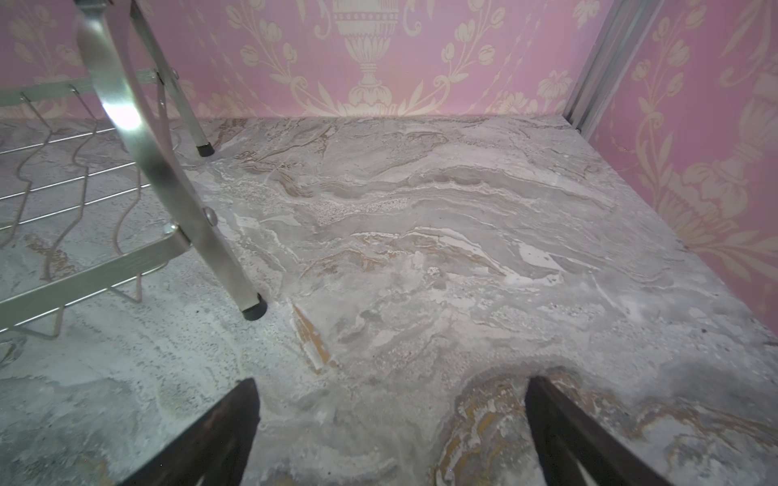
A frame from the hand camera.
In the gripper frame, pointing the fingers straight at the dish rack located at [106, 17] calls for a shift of 12.1 centimetres to the left and 11.4 centimetres up.
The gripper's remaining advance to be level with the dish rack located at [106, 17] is 7.8 centimetres.
